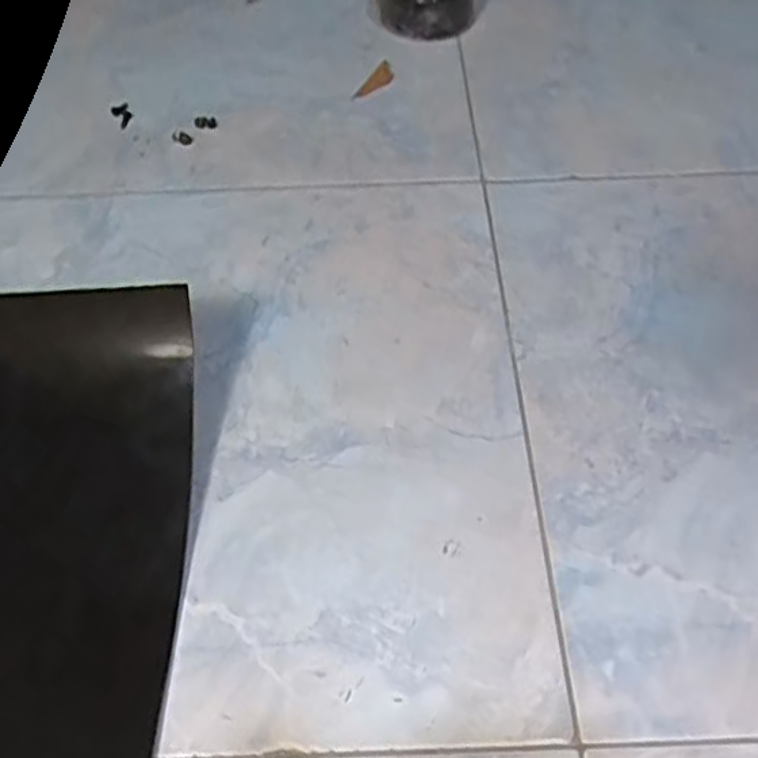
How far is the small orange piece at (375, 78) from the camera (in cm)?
65.6
